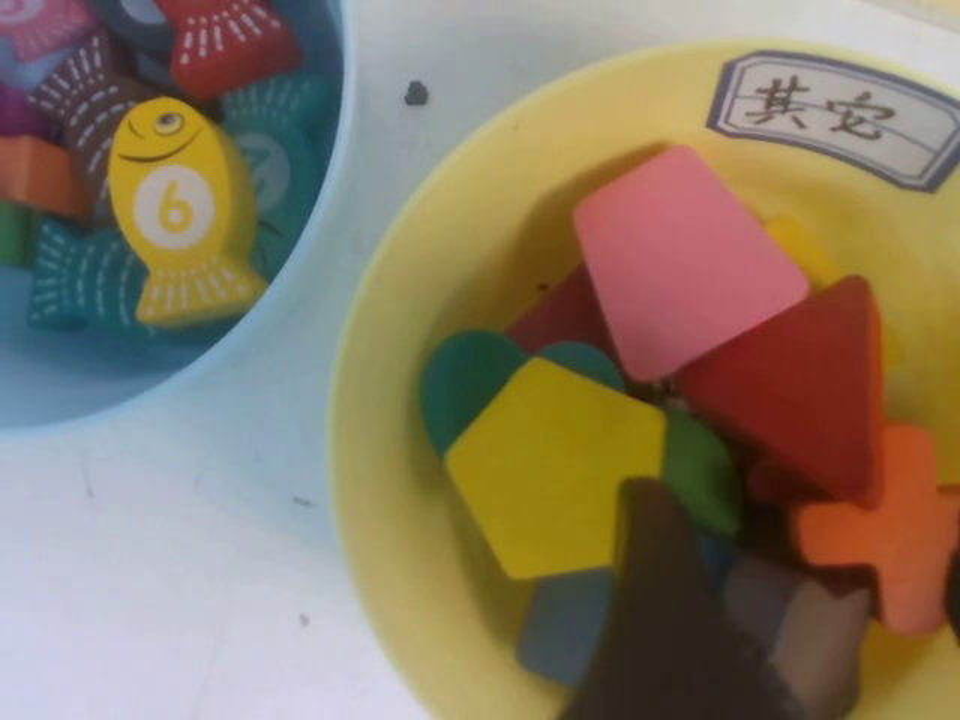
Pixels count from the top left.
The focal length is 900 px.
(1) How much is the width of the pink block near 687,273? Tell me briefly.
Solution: Edge to edge, the pink block near 687,273 spans 29 millimetres.
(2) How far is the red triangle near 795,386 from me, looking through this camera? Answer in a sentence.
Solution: The red triangle near 795,386 is at a depth of 150 millimetres.
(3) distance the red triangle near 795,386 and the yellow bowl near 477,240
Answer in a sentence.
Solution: The distance of the red triangle near 795,386 from the yellow bowl near 477,240 is about 59 millimetres.
